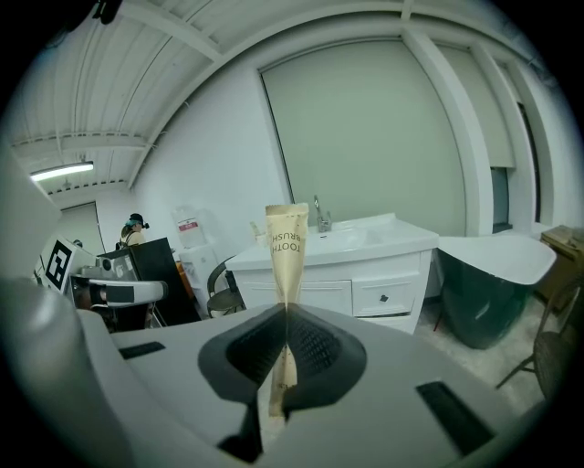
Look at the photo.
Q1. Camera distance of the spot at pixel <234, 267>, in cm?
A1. 68.8 centimeters

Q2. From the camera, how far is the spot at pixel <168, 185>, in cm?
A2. 150.0 centimeters

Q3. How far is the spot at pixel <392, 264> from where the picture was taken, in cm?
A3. 47.6 centimeters

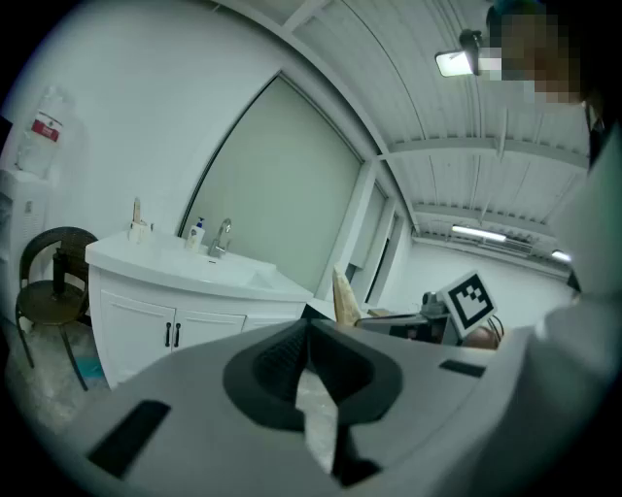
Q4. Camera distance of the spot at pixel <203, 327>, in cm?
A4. 47.1 centimeters

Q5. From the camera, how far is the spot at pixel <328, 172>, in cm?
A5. 154.8 centimeters

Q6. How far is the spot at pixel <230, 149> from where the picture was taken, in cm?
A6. 88.7 centimeters

